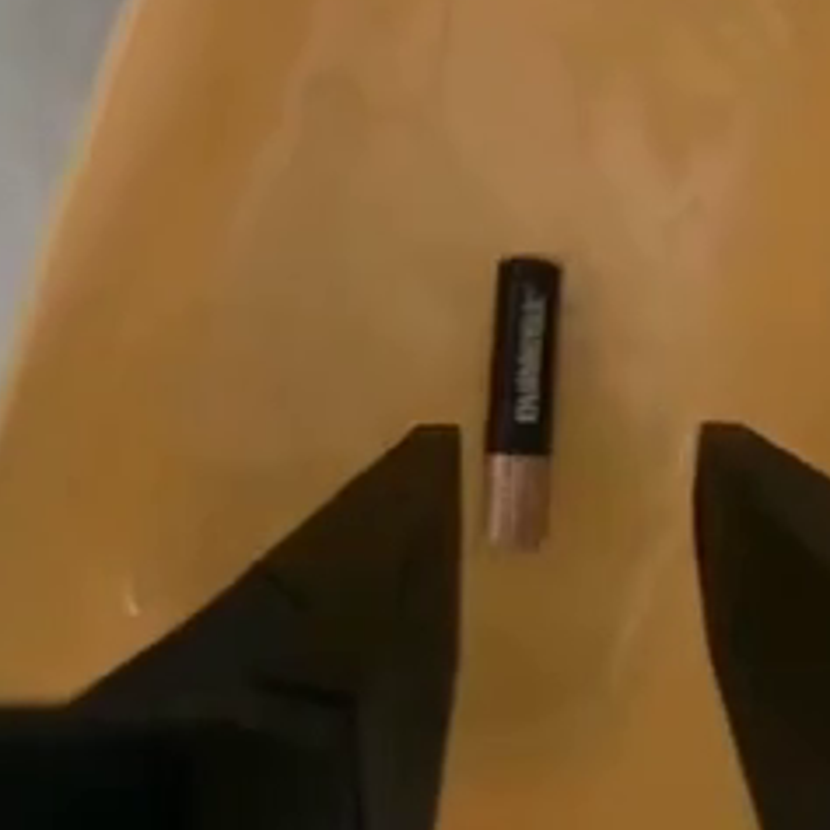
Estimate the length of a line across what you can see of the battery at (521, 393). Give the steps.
Actual size: about 4.4 cm
Edge pixels: (512, 548), (529, 258)
Size in the image = sqrt((529 - 512)^2 + (548 - 258)^2) = 290 px
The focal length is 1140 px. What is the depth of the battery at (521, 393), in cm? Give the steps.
Depth = focal length * actual size / size in the image = 1140 * 4.4 / 290 = 17.3 cm
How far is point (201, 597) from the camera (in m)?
0.174
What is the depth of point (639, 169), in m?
0.181
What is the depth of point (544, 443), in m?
0.169
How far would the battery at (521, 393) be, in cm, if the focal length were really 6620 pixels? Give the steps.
Depth = focal length * actual size / size in the image = 6620 * 4.4 / 290 = 100.4 cm
